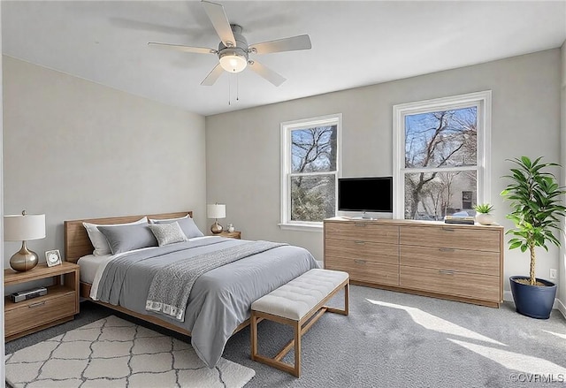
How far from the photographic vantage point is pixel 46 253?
3.19 metres

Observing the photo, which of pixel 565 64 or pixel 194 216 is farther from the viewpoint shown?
pixel 194 216

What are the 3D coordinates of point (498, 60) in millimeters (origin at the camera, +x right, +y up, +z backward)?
(2417, 1499, -3562)

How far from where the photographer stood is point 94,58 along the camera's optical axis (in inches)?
132

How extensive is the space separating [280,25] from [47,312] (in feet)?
11.2

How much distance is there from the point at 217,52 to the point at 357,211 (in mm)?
2750

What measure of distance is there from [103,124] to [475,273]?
4.78 metres

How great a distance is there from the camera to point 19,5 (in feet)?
8.11

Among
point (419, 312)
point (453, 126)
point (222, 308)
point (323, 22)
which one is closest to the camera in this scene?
point (222, 308)

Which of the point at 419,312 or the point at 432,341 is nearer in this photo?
the point at 432,341

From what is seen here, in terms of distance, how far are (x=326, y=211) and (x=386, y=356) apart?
8.50ft

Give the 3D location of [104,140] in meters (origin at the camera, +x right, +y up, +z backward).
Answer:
(-2.32, 0.70, -4.13)

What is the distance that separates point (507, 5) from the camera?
8.42 feet

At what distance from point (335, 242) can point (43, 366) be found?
124 inches

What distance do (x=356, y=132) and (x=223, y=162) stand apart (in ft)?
7.92

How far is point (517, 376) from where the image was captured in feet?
7.29

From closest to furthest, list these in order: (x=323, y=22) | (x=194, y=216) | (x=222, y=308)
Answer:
1. (x=222, y=308)
2. (x=323, y=22)
3. (x=194, y=216)

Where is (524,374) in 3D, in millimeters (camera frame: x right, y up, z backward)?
(1718, -1281, -2254)

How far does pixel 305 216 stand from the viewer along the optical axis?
5039 mm

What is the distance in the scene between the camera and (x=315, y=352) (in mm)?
2549

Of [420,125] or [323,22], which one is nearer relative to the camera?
[323,22]

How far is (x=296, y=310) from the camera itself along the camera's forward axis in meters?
2.30

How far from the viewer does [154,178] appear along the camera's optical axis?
479cm
